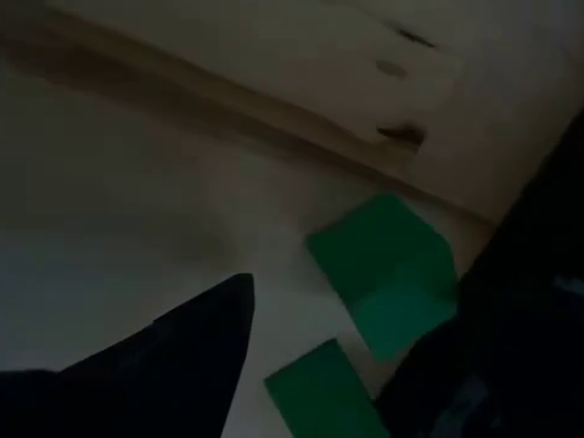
The green block at <381, 253>: how wide? Answer in a sentence.
Answer:
The real width of the green block at <381, 253> is roughly 31 millimeters.
Quick one: depth of the green block at <381, 253>? Answer in a sentence.
Answer:
In camera coordinates, the green block at <381, 253> has a depth of 106 millimeters.
